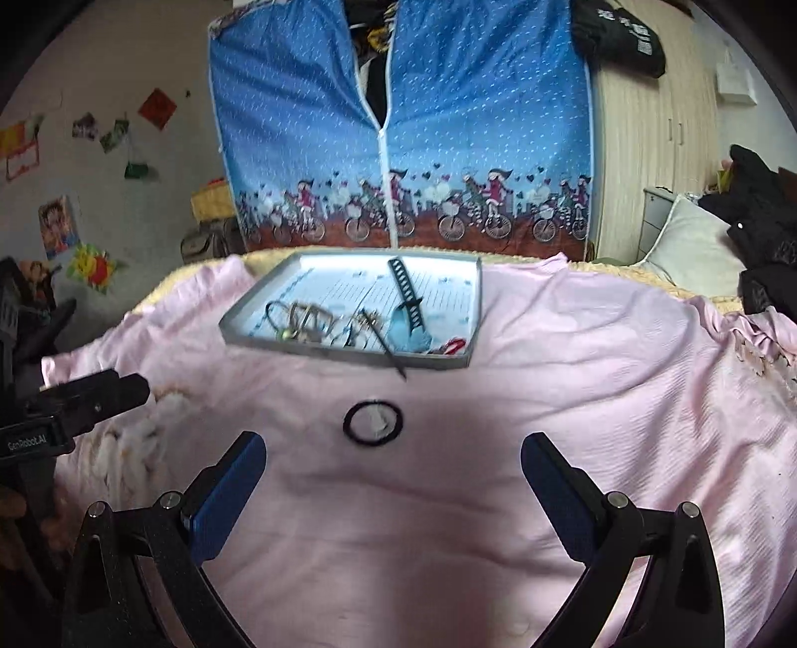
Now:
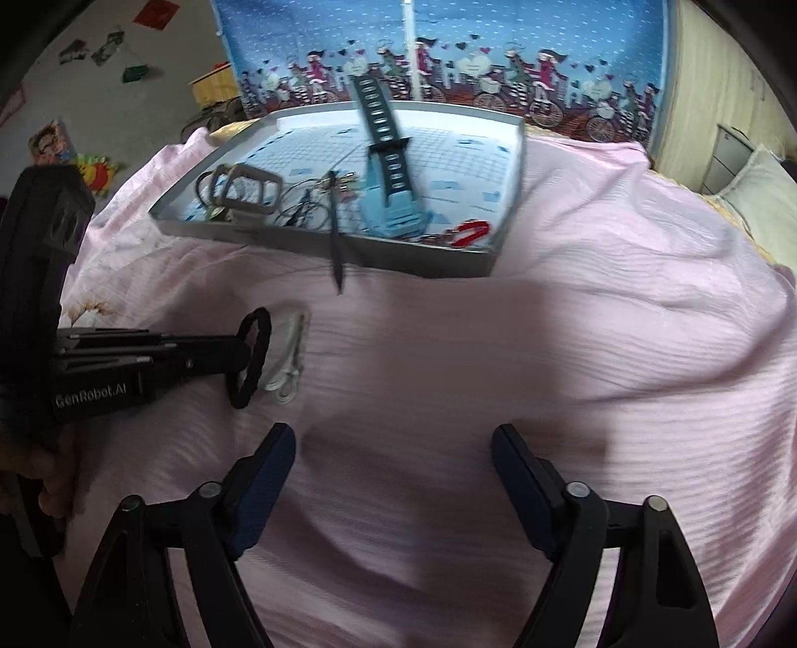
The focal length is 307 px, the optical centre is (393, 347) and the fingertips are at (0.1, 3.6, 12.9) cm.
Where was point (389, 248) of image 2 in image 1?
[416, 359]
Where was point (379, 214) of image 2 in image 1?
[406, 341]
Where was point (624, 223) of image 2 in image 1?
[547, 321]
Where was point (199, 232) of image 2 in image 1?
[267, 346]
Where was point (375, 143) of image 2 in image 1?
[404, 300]
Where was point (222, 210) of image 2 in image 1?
[295, 334]
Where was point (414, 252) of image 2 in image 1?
[425, 360]
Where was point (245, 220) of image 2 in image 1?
[311, 342]
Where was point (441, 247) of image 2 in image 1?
[439, 356]
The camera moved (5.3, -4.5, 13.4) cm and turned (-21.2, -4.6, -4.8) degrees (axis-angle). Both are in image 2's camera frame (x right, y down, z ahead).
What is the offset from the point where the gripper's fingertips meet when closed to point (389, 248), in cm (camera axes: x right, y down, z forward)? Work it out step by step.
Same point in image 1: (416, 359)
Lens distortion: small
Corrected for the turn = (416, 359) rotated by (21.2, 4.6, 4.8) degrees = (447, 244)
Shift in x = 447 - 389 = 58 px
Pixels from centre = 447 - 393 = 54 px
Depth = (focal length * move right - pixels from centre * move ahead) / shift = (307 * 5.3 - 54 * 13.4) / 58 = (1627.1 - 723.6) / 58 = 903.5 / 58 = 15.6 cm
Right of the camera ≈ -0.2 cm
Down from the camera ≈ -5.2 cm
From the fingertips = (right, down, depth) - fingertips = (-0.2, -5.2, 15.6) - (0.1, 3.6, 12.9) = (-0.3, -8.8, 2.7) cm
Is that point where the fingertips would close? no
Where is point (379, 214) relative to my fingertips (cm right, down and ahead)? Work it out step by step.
Same point in image 1: (406, 341)
Lens distortion: small
Corrected for the turn = (406, 341) rotated by (21.2, 4.6, 4.8) degrees = (439, 223)
Shift in x = 439 - 379 = 60 px
Pixels from centre = 439 - 393 = 46 px
Depth = (focal length * move right - pixels from centre * move ahead) / shift = (307 * 5.3 - 46 * 13.4) / 60 = (1627.1 - 616.4) / 60 = 1010.7 / 60 = 16.8 cm
Right of the camera ≈ -0.8 cm
Down from the camera ≈ -7.8 cm
From the fingertips = (right, down, depth) - fingertips = (-0.8, -7.8, 16.8) - (0.1, 3.6, 12.9) = (-0.9, -11.4, 3.9) cm
Is that point where the fingertips would close? no
